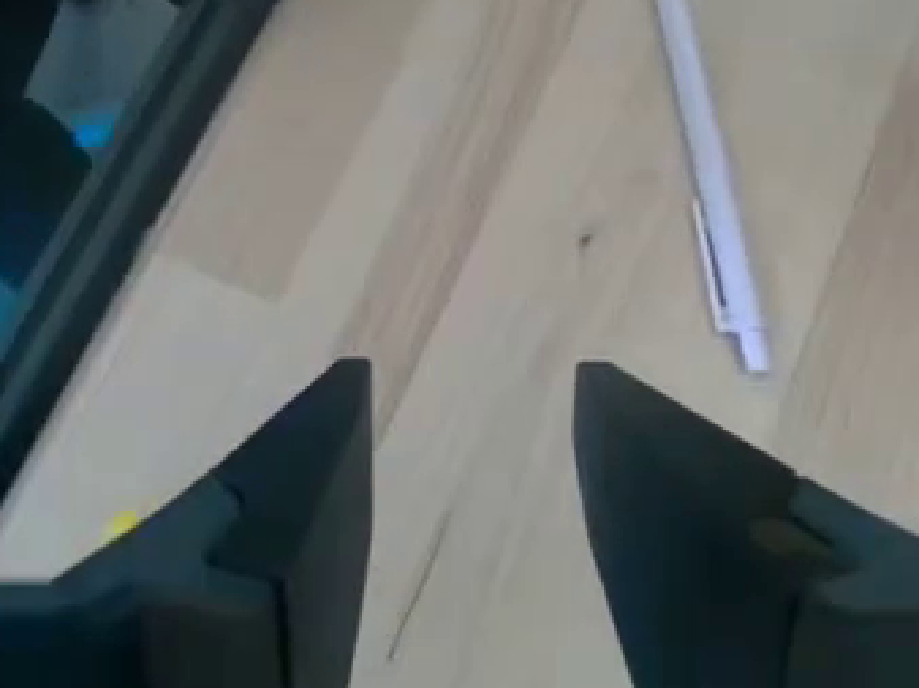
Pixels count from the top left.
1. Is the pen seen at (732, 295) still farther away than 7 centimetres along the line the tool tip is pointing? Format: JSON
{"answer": true}
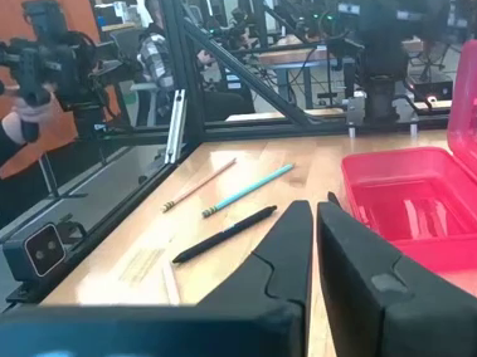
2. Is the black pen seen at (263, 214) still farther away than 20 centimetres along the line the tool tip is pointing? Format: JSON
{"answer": true}
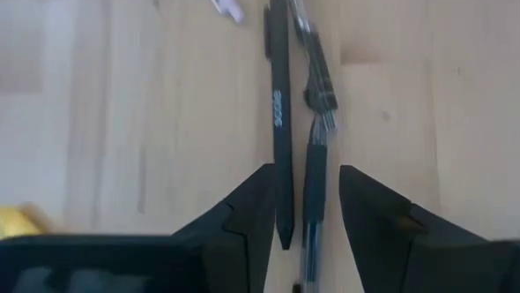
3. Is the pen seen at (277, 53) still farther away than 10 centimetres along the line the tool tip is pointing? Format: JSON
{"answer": false}
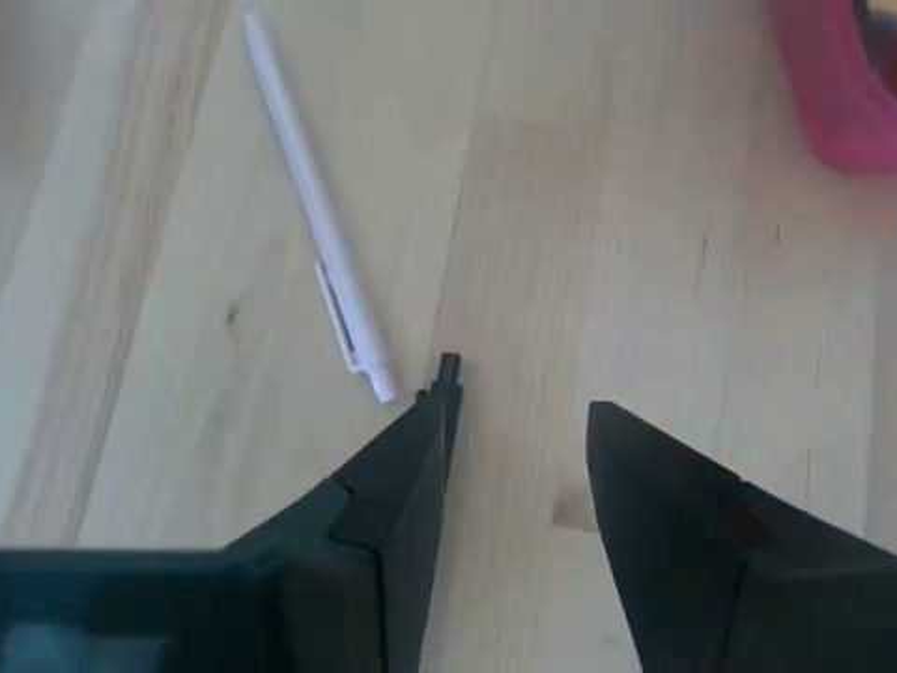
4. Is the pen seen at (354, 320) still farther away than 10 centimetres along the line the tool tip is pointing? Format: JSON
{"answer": false}
